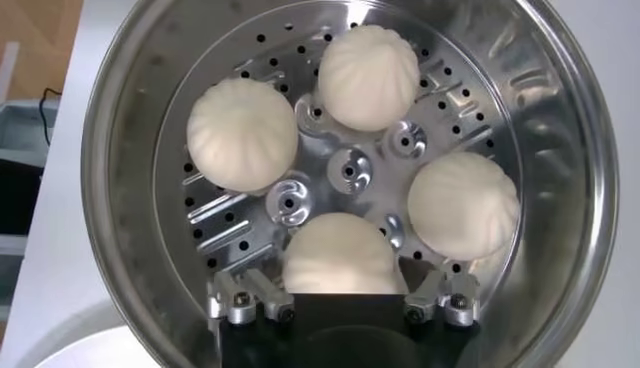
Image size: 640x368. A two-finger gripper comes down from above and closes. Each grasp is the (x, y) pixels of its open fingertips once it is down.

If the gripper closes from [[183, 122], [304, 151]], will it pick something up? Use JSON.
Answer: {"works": true}

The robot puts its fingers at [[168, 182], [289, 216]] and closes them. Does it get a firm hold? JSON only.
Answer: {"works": false, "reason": "slips"}

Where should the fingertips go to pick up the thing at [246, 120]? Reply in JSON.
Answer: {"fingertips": [[221, 197], [266, 80]]}

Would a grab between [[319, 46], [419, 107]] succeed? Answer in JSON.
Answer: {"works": true}

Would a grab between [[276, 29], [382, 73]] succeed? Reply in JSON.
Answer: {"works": false, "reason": "finger_hits_object"}

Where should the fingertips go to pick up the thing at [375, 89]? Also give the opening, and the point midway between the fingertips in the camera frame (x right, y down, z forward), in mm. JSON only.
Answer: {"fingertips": [[311, 54], [420, 110]], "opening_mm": 90, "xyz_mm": [31, -76, 240]}

